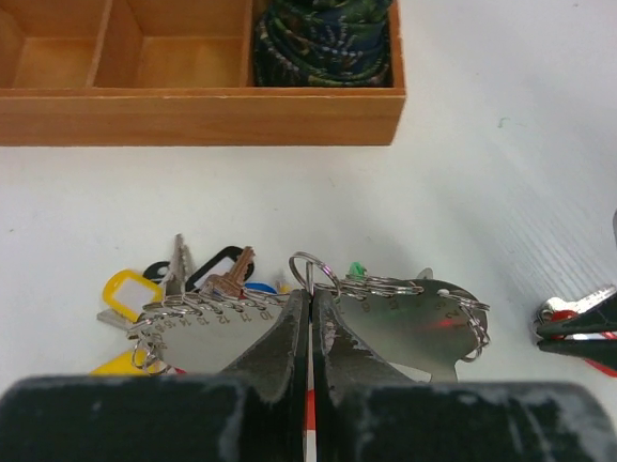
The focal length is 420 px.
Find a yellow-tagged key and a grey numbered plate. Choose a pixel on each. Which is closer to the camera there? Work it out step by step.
Yellow-tagged key: pixel (126, 292), depth: about 23.4 cm
Grey numbered plate: pixel (421, 330), depth: about 15.0 cm
Comparison: 15.0 < 23.4
Closer: grey numbered plate
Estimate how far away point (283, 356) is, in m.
0.087
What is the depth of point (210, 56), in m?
0.284
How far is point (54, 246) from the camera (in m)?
0.244
